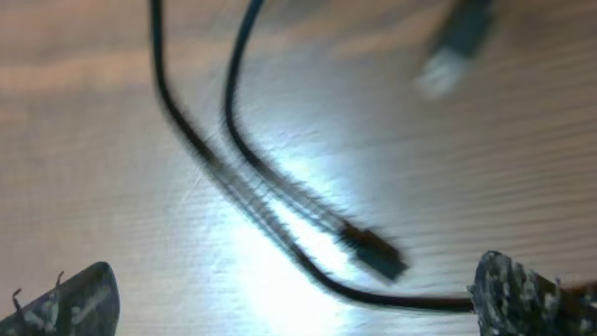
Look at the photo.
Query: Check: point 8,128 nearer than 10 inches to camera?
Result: Yes.
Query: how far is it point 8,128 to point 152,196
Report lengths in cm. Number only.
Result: 7.6
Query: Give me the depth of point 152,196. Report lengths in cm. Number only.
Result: 19.5
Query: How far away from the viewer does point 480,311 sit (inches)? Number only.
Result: 3.8
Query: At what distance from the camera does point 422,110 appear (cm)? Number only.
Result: 16.1
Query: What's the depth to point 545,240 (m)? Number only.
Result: 0.174
